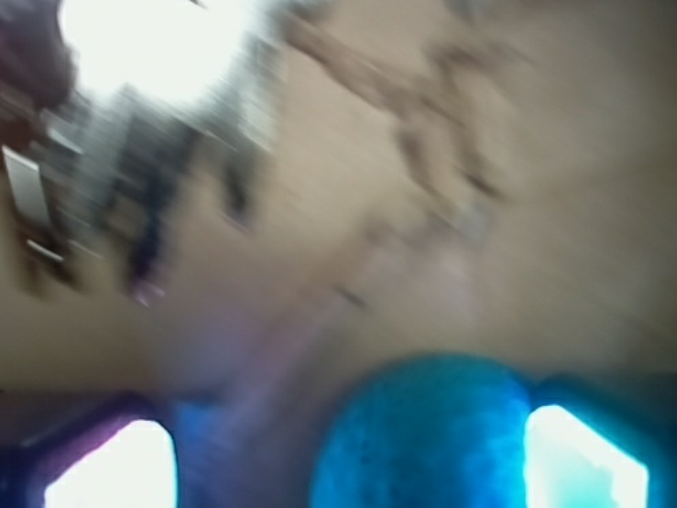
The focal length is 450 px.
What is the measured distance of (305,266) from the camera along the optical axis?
7.1cm

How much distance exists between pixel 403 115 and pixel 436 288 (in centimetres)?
2.8

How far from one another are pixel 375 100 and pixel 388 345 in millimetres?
39

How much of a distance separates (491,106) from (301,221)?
3.5 cm

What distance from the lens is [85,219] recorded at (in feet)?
0.21

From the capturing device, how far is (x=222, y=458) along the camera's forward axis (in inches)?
2.72

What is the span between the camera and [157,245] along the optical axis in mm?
67

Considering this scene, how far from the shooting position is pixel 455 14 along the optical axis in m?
0.07

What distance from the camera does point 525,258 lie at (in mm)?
75

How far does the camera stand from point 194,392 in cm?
6.9

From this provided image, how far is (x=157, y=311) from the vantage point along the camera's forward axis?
68mm

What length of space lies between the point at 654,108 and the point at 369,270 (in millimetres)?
57

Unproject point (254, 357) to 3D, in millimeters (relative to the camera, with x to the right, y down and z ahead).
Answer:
(-13, 16, 70)

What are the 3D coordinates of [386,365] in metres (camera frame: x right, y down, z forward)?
(0.008, 0.018, 0.073)

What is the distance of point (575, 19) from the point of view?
0.07 metres

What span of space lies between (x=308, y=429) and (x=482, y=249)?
41 mm

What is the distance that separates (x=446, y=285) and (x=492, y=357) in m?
0.01

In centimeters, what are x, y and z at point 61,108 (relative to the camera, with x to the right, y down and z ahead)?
(-4.0, -2.1, 6.3)
